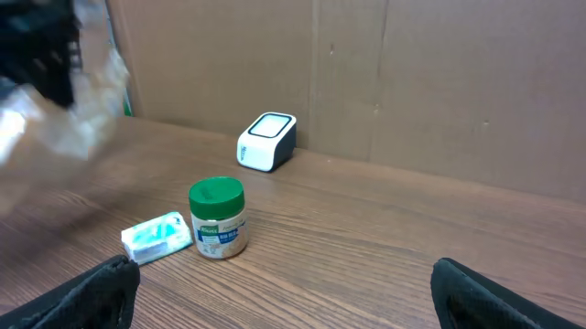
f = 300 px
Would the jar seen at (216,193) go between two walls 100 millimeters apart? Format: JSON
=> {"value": true}
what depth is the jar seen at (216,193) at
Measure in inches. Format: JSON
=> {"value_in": 14.0}
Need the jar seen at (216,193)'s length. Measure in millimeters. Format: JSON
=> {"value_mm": 100}
